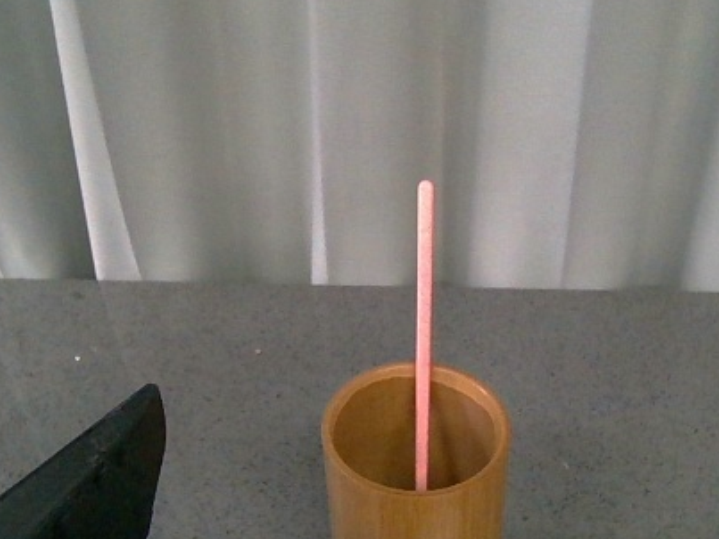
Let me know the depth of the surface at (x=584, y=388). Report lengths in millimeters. 526 millimeters
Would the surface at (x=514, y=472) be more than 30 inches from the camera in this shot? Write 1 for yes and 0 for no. 0
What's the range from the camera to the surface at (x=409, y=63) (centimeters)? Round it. 54 centimeters
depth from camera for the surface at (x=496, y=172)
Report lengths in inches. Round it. 23 inches
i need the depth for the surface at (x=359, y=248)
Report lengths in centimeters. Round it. 63 centimeters
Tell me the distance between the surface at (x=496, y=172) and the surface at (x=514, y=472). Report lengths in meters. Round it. 0.25 meters
